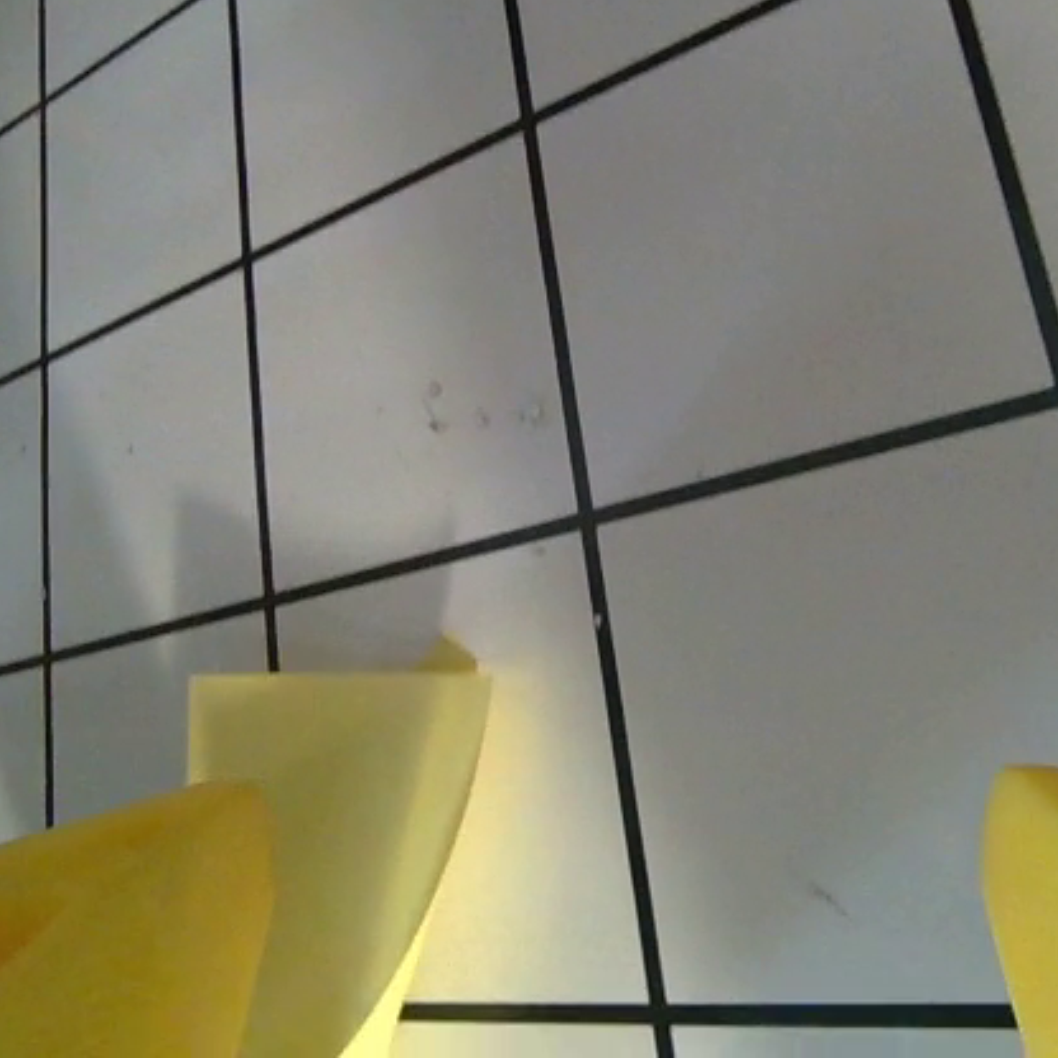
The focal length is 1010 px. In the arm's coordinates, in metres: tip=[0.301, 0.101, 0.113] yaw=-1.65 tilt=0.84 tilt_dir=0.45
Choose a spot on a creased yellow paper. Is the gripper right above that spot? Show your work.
Creased yellow paper: at (362, 759)
Spot straight below the gripper: (907, 759)
Error right in the picture: about -0.125 m
Error up in the picture: about -0.001 m
Picture right, in the arm's axes = (cos(yaw), sin(yaw)) = (cos(-1.65), sin(-1.65)) = (-0.079, -0.997)
Picture up, in the arm's axes = (-sin(yaw), cos(yaw)) = (0.997, -0.079)
Move = error right * picture right + error up * picture up = -0.125 * (-0.079, -0.997) + (-0.001) * (0.997, -0.079) = (0.009, 0.125) m
Goal = tip + move = (0.301, 0.101) + (0.009, 0.125) = (0.310, 0.226) m
Distance to move = sqrt(0.009^2 + 0.125^2) = 0.125 m
Lined up (within 0.02 m)? 0.125 >= 0.02, so no
